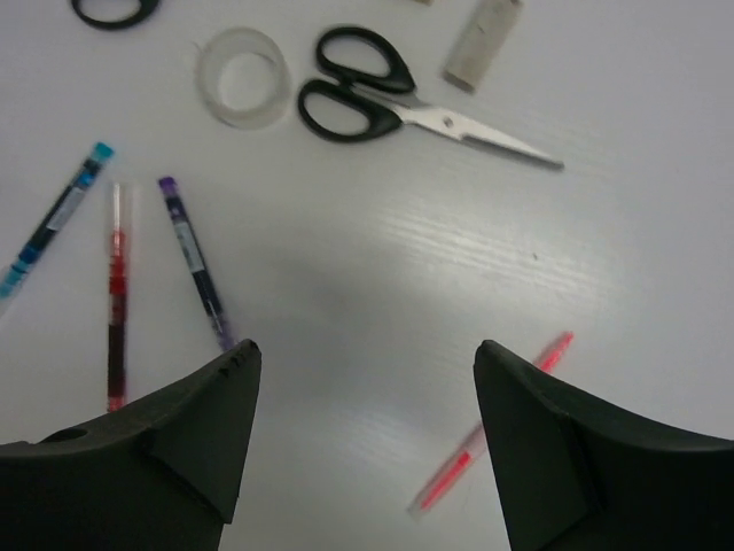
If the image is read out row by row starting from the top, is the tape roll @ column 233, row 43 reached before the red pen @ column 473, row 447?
yes
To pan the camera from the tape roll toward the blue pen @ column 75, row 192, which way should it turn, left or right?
left
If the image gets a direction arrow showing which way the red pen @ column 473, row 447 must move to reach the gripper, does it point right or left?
left
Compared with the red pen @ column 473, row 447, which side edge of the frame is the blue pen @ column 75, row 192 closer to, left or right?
left
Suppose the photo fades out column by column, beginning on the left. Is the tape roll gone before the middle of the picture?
yes
